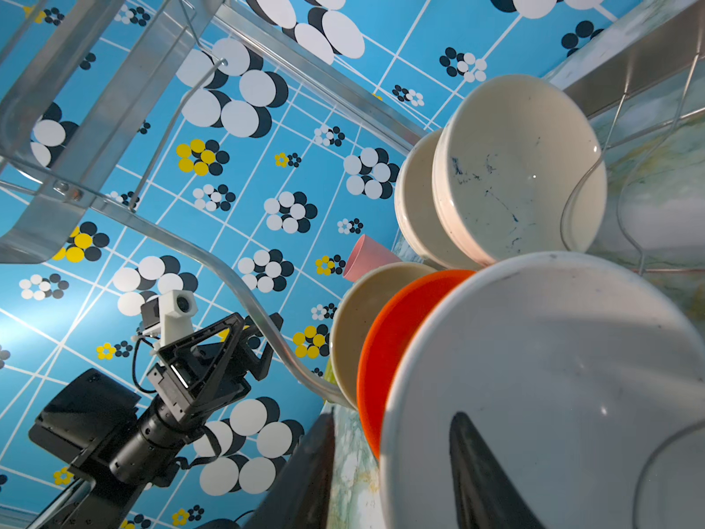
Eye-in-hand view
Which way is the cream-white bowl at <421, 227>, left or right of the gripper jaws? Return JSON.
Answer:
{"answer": "right"}
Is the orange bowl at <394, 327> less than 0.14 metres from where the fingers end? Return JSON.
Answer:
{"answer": true}
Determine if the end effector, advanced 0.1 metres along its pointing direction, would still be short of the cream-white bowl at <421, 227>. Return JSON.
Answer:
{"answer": true}
